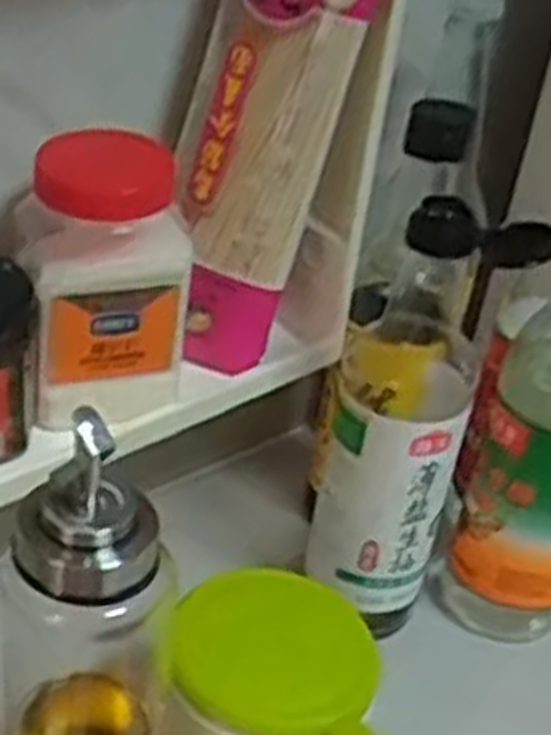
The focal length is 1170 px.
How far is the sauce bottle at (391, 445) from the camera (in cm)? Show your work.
Endpoints: (459, 199), (372, 633)
Real size ≈ 22.9 cm
Size in the image = √((459 − 372)² + (633 − 199)²) = 443 px
Depth = focal length × real size / size in the image = 1170 × 22.9 / 443 = 60.5 cm
